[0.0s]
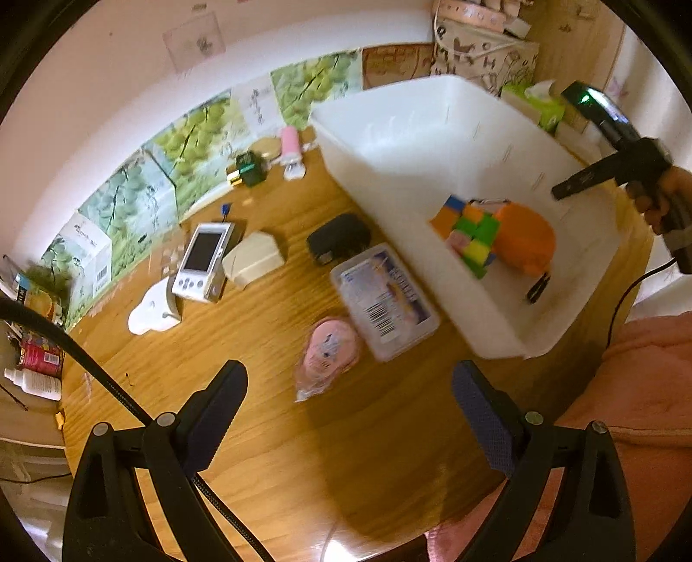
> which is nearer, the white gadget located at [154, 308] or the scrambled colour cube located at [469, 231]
The white gadget located at [154, 308] and the scrambled colour cube located at [469, 231] differ in depth, and the closer of them is the scrambled colour cube.
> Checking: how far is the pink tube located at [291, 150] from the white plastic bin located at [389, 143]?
A string stretched from the pink tube located at [291, 150] to the white plastic bin located at [389, 143] would measure 13.0 cm.
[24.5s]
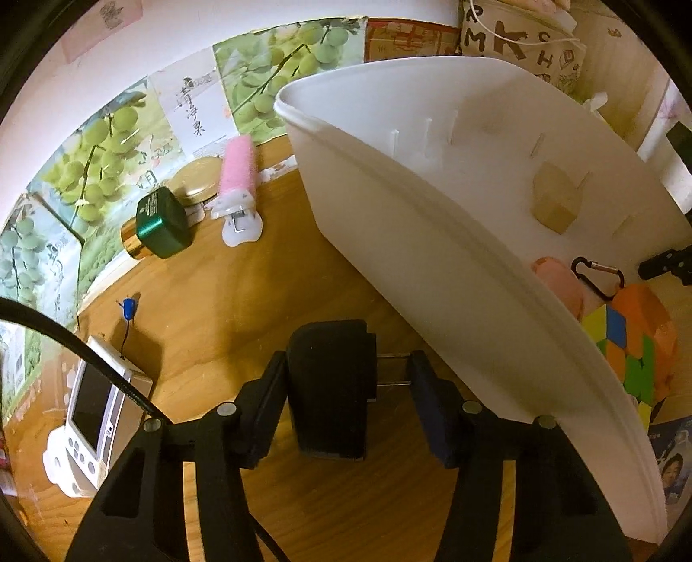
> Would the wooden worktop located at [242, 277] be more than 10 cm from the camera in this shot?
Yep
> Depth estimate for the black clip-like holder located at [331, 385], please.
The black clip-like holder located at [331, 385] has a depth from the camera of 9.7 cm.
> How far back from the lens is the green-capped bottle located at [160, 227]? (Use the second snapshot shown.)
The estimated depth of the green-capped bottle located at [160, 227] from the camera is 13.0 cm.
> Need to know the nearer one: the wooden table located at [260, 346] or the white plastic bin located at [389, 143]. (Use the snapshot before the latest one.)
In the depth comparison of the wooden table located at [260, 346] and the white plastic bin located at [389, 143], the closer one is the wooden table.
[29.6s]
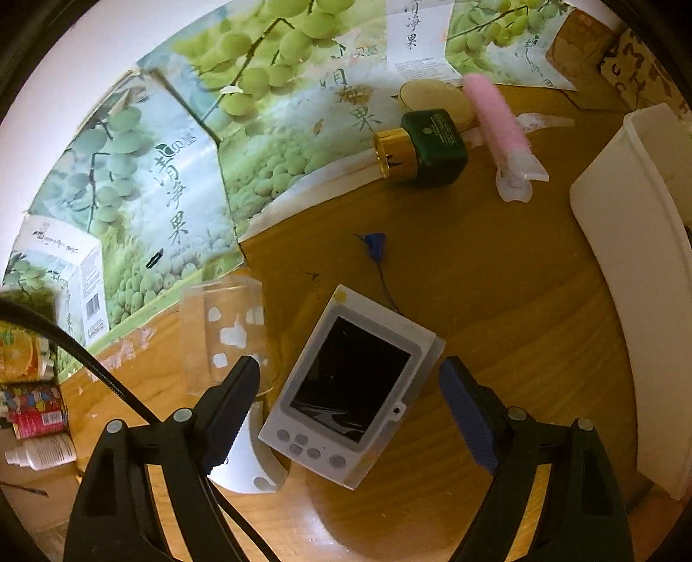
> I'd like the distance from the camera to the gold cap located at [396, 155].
In camera coordinates, the gold cap located at [396, 155] has a depth of 11.6 cm.
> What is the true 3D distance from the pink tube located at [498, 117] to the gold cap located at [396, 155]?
The straight-line distance between the pink tube located at [498, 117] and the gold cap located at [396, 155] is 8.4 cm.
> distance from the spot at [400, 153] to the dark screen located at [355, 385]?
Going straight from the spot at [400, 153] to the dark screen located at [355, 385] covers 11.0 cm.
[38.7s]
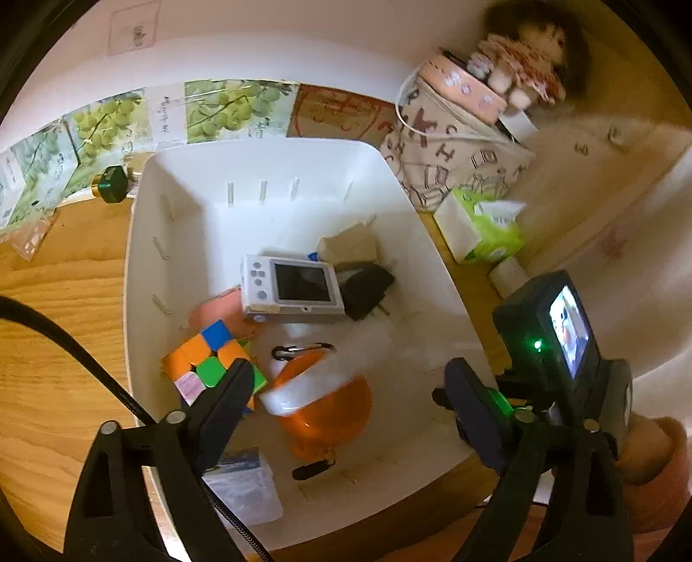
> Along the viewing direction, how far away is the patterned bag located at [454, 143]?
The patterned bag located at [454, 143] is at a depth of 26.7 cm.
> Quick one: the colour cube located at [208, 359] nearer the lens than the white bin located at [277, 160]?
Yep
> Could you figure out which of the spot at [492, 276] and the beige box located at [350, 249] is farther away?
For the spot at [492, 276] versus the beige box located at [350, 249], the deeper object is the spot at [492, 276].
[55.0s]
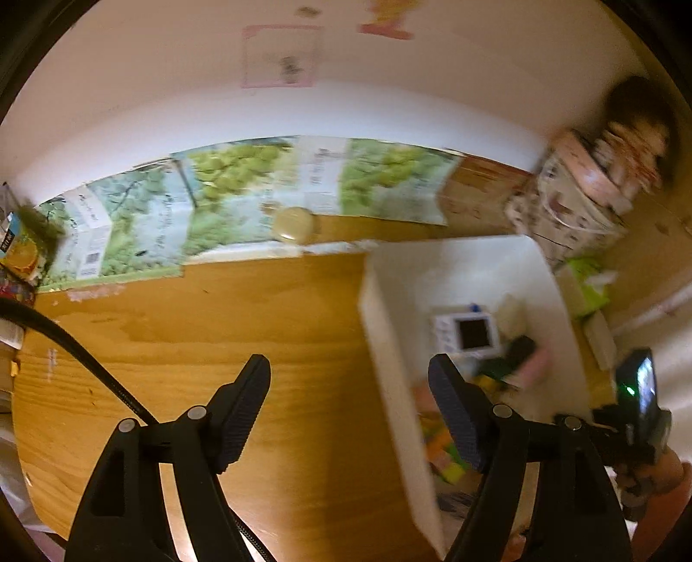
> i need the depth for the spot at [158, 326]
The camera depth at the spot at [158, 326] is 24.9 cm.
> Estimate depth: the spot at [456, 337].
The distance from the camera to the spot at [456, 337] is 27.2 cm.
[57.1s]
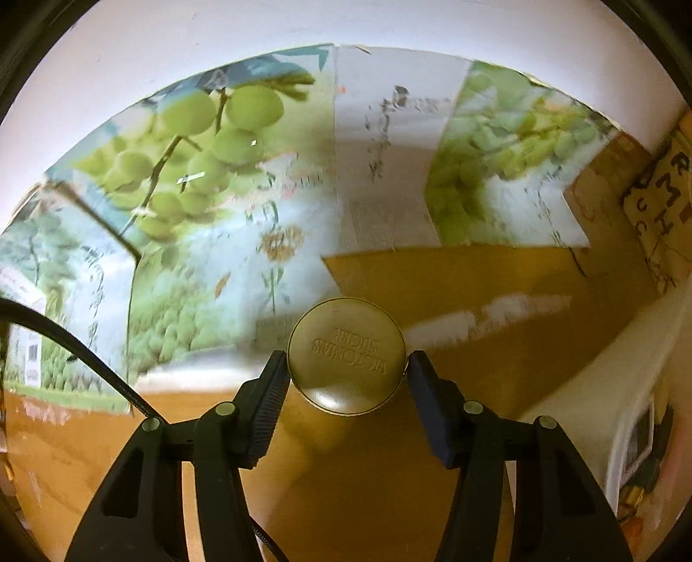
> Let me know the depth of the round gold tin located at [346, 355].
Along the camera's viewing axis, the round gold tin located at [346, 355] is 10.5 cm out.
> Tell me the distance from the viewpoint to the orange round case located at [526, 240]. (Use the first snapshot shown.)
The estimated depth of the orange round case located at [526, 240] from the camera is 20.0 cm.
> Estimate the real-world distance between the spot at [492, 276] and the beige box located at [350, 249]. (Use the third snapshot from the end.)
The spot at [492, 276] and the beige box located at [350, 249] are 23.1 cm apart.
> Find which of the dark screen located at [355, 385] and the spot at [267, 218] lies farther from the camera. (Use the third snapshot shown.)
Looking at the dark screen located at [355, 385] and the spot at [267, 218], the one further back is the spot at [267, 218].
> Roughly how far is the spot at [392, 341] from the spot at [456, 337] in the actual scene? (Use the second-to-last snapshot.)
The spot at [456, 337] lies at a distance from the spot at [392, 341] of about 11.1 cm.
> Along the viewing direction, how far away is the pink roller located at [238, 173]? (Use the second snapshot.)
The pink roller located at [238, 173] lies at roughly 15.4 cm from the camera.
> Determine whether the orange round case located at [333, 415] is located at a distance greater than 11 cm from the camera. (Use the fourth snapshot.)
Yep
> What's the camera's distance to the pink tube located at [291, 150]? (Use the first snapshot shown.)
The pink tube located at [291, 150] has a depth from the camera of 30.1 cm.
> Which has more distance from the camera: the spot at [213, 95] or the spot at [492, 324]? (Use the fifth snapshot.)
Comparing how far the spot at [492, 324] and the spot at [213, 95] are from the camera, the farther is the spot at [492, 324].
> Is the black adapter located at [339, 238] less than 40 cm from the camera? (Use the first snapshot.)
Yep
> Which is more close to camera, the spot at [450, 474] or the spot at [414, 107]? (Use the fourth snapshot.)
In the comparison between the spot at [450, 474] and the spot at [414, 107], the closer to the camera is the spot at [450, 474].
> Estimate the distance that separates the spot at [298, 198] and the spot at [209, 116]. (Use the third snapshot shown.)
The estimated distance from the spot at [209, 116] to the spot at [298, 198] is 9.9 cm.
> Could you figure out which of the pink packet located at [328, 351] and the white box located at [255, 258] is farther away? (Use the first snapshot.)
Between the pink packet located at [328, 351] and the white box located at [255, 258], the greater distance from the camera belongs to the white box.
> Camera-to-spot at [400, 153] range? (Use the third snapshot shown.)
The camera is separated from the spot at [400, 153] by 11.6 cm.
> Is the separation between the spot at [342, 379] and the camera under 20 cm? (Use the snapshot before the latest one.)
Nope
